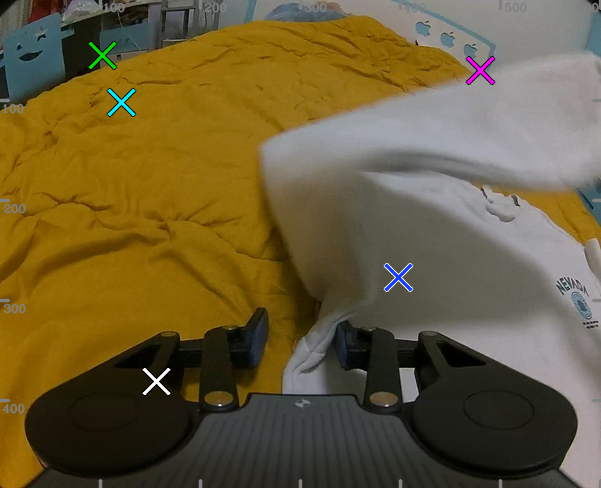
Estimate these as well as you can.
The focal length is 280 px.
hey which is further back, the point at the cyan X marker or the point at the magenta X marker point at the magenta X marker
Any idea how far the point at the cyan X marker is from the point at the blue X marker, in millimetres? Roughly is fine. 422
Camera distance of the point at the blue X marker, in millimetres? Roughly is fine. 186
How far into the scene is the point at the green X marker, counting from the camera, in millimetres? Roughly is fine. 1134
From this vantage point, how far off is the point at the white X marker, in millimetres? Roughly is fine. 64
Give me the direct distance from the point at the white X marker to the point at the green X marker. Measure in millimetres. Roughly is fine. 2096
